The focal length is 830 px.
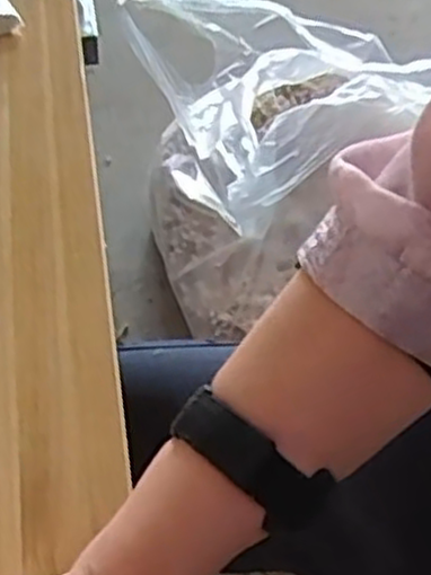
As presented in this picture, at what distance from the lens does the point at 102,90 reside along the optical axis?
1351 millimetres

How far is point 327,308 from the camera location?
336 mm

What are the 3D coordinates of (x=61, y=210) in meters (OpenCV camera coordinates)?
(-0.105, -0.051, 0.563)

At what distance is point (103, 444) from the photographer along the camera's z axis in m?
0.456

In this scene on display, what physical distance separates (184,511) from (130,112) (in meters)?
1.104

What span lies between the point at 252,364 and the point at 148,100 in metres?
1.089

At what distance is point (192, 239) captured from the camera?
3.364 feet

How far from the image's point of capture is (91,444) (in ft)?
1.488

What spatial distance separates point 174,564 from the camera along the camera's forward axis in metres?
0.320

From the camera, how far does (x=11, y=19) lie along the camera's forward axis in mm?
671

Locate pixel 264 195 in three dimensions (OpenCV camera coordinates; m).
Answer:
(0.044, -0.084, 0.802)

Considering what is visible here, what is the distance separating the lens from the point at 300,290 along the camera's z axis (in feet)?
1.140

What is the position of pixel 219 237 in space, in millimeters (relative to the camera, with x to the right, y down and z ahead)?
(3, -57, 1011)

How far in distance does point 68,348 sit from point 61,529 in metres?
0.120

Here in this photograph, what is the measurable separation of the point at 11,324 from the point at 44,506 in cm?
12.3

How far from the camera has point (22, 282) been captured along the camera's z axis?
1.703 feet

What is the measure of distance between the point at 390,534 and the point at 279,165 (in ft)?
1.394
